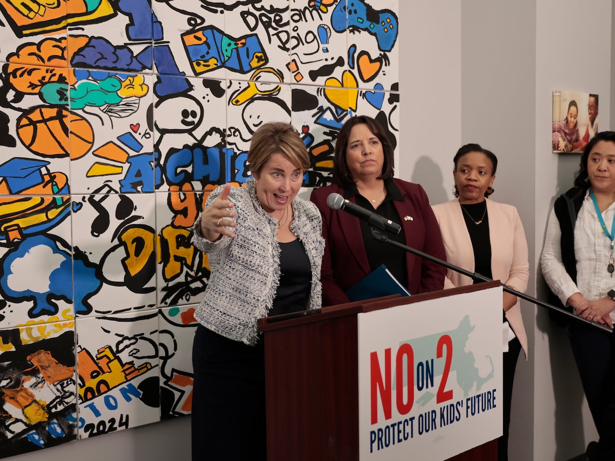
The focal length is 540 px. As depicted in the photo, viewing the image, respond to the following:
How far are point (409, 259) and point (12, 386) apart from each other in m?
1.68

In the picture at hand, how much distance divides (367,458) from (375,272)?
68cm

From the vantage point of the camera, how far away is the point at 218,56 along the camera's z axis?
246cm

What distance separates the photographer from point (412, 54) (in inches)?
122

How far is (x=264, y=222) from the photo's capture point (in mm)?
1924

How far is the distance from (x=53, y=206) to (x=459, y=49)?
8.35ft

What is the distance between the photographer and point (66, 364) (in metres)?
2.18

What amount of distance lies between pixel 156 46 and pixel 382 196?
1.19m

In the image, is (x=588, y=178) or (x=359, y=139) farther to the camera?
(x=588, y=178)

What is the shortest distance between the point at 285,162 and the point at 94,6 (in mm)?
1035

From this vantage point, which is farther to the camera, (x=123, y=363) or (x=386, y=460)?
(x=123, y=363)

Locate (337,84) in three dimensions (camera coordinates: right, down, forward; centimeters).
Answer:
(16, -77, 283)

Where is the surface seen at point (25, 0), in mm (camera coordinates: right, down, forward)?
(-1058, -862, 2018)

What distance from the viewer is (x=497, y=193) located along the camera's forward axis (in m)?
3.29

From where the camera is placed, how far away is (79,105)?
215cm

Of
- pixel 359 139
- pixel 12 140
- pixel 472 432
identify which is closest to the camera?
pixel 472 432

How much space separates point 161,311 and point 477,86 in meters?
2.30

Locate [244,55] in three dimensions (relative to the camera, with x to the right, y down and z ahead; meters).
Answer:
(-0.30, -0.82, 2.53)

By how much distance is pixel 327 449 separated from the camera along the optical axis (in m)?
1.44

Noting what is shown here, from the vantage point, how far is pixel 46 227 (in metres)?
2.11

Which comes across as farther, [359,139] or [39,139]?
[359,139]

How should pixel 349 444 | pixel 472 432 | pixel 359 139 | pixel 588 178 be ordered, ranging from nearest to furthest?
pixel 349 444 → pixel 472 432 → pixel 359 139 → pixel 588 178

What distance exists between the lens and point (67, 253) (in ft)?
7.07
